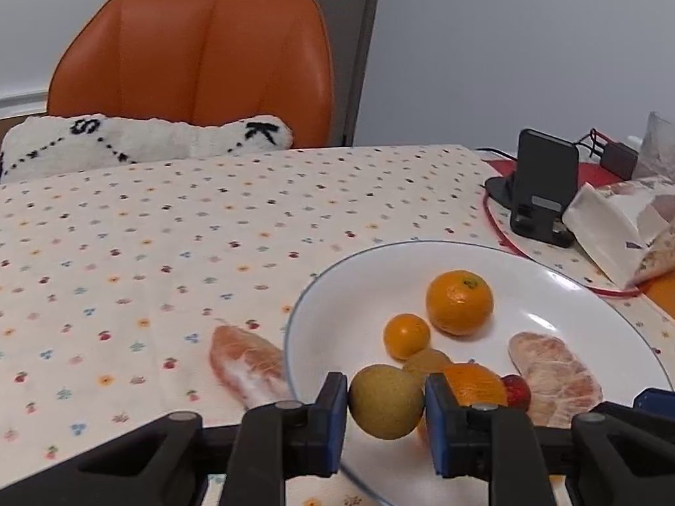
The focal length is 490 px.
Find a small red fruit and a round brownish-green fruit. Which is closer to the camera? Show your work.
Small red fruit: pixel (518, 394), depth ≈ 22.5 cm
Round brownish-green fruit: pixel (384, 394), depth ≈ 13.6 cm
Compare the depths: 13.6 < 22.5
Answer: round brownish-green fruit
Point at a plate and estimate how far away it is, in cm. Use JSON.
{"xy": [340, 315], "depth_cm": 25.6}
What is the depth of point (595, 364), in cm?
26.8
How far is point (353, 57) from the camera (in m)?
1.72
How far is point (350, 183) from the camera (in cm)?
45.3
